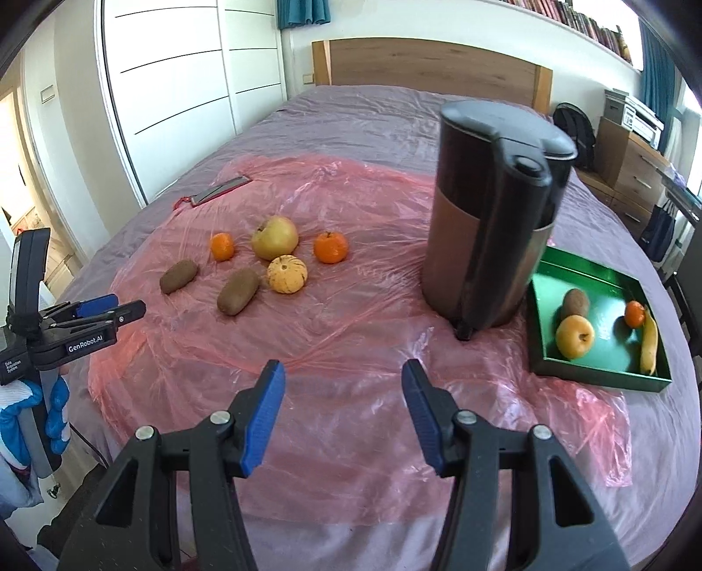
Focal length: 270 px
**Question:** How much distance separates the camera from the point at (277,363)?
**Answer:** About 11.2 cm.

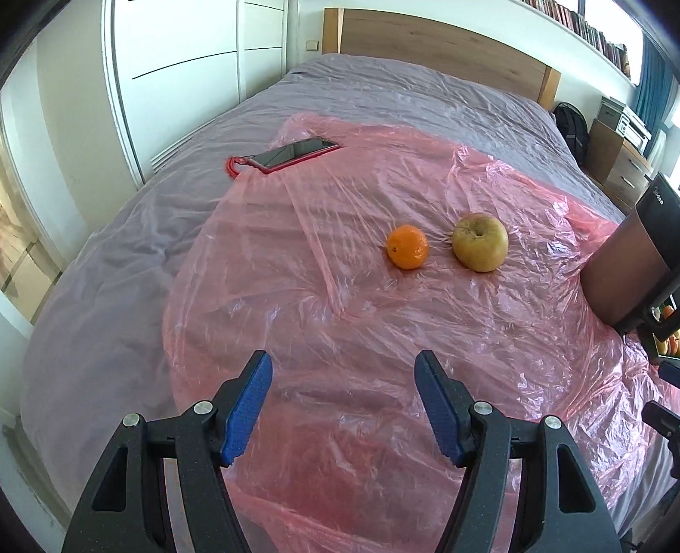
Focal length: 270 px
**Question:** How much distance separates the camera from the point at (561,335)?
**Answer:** About 21.4 cm.

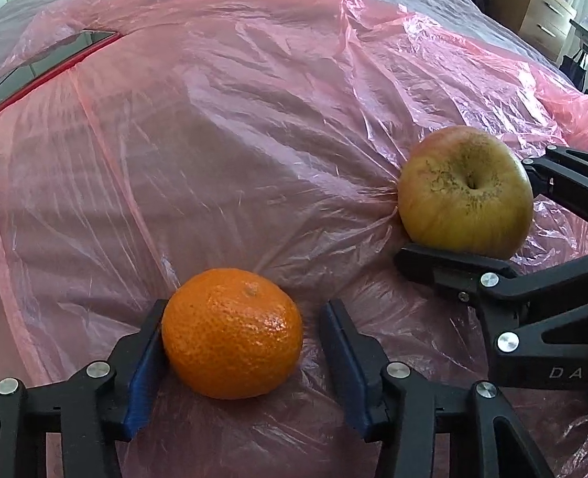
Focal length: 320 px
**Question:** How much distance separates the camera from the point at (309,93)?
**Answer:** About 16.7 cm.

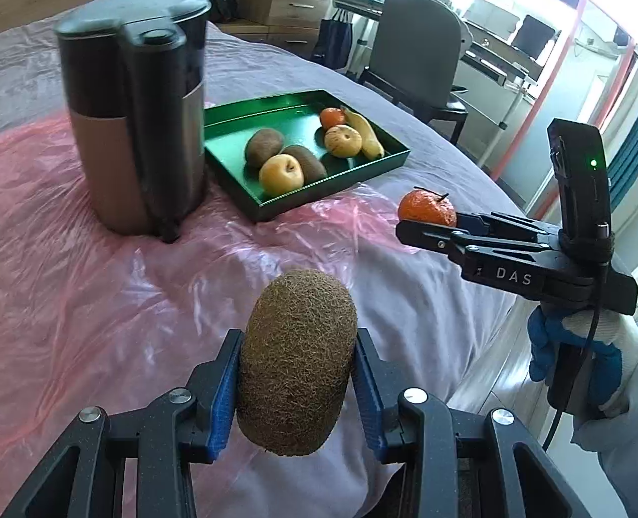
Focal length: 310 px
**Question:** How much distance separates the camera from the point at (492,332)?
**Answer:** About 34.0 cm.

